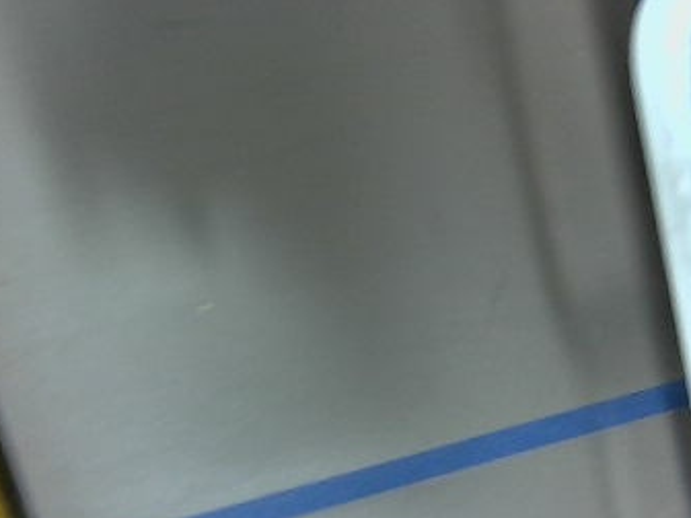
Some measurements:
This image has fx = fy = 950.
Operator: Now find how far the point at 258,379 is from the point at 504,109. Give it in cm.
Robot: approx 12.0 cm
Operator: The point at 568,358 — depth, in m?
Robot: Approximately 0.331 m.
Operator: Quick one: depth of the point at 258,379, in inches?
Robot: Around 12.5 in.
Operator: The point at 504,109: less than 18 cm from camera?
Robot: No.
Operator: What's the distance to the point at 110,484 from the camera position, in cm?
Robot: It's about 31.9 cm away.
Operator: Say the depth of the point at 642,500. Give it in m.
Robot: The point at 642,500 sits about 0.345 m away.
